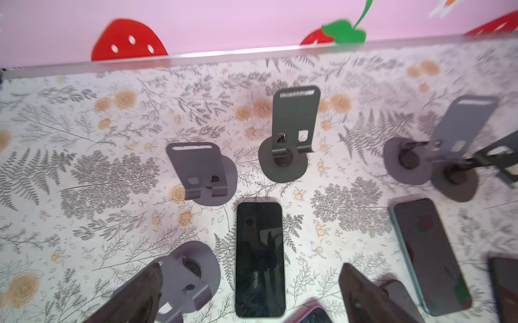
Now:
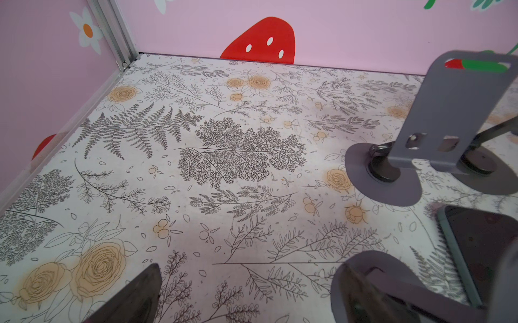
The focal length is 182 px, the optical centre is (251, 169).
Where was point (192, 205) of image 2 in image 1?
[75, 236]
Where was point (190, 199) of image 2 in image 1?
[73, 232]
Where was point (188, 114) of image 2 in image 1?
[62, 153]
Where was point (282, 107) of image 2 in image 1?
[145, 128]
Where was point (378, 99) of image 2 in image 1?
[231, 100]
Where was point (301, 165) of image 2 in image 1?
[154, 186]
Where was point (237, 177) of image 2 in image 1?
[106, 207]
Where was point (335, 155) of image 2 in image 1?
hidden
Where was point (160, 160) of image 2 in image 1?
[46, 205]
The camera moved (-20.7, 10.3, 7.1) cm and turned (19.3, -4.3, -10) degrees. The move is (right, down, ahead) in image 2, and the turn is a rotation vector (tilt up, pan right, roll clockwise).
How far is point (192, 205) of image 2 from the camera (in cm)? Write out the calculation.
Same point in image 1: (75, 236)
Lens distortion: small
Corrected for the turn = (75, 236) rotated by (-19.3, 4.3, 10) degrees = (59, 273)
Disparity in x = 59 - 192 = -133 px
Pixels from centre = 59 - 251 = -192 px
Depth = (focal length * move right - pixels from centre * move ahead) / disparity = (182 * (-20.7) - (-192) * 7.1) / (-133) = (-3767.4 - (-1363.2)) / (-133) = -2404.2 / (-133) = 18.1 cm
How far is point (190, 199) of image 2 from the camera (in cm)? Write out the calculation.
Same point in image 1: (73, 232)
Lens distortion: small
Corrected for the turn = (73, 232) rotated by (-19.3, 4.3, 10) degrees = (59, 267)
Disparity in x = 59 - 190 = -131 px
Pixels from centre = 59 - 251 = -192 px
Depth = (focal length * move right - pixels from centre * move ahead) / disparity = (182 * (-20.7) - (-192) * 7.1) / (-131) = (-3767.4 - (-1363.2)) / (-131) = -2404.2 / (-131) = 18.4 cm
